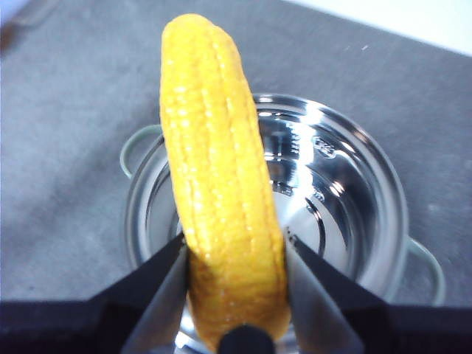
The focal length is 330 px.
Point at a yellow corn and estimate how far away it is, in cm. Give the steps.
Pixel: (209, 116)
Edges: (173, 186), (267, 171)
Size in pixels = √((267 - 173)² + (186 - 171)²) = 95 px
Real size ≈ 3.3 cm
Depth = focal length · real size / size in pixels = 330 · 3.3 / 95 = 11.5 cm
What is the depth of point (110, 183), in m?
0.460
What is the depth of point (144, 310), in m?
0.076
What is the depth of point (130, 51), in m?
0.583
